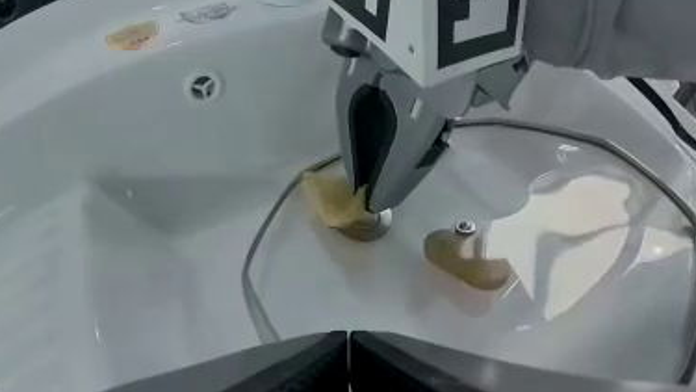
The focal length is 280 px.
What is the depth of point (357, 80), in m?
0.181
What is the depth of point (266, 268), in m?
0.222
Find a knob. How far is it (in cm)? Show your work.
Position in the image: (468, 257)
Edges: (442, 231), (493, 290)
Apparent size = sqrt((493 - 442)^2 + (290 - 231)^2) = 78 px
True size ≈ 5.8 cm
Depth = focal length * true size / apparent size = 280 * 5.8 / 78 = 20.8 cm
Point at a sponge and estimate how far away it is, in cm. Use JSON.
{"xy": [336, 203], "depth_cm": 22.0}
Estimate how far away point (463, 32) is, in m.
0.085
